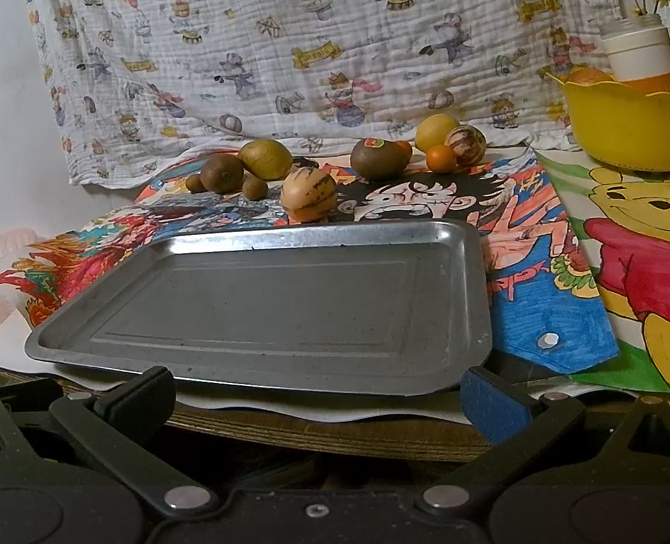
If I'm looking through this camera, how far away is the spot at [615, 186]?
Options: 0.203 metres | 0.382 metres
0.382 metres
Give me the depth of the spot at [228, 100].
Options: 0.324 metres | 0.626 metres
0.626 metres
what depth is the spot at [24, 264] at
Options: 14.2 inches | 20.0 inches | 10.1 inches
14.2 inches
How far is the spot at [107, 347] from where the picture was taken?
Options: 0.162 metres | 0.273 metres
0.273 metres
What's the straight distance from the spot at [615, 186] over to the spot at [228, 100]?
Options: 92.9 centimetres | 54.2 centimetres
54.2 centimetres
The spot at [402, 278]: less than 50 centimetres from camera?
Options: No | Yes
Yes
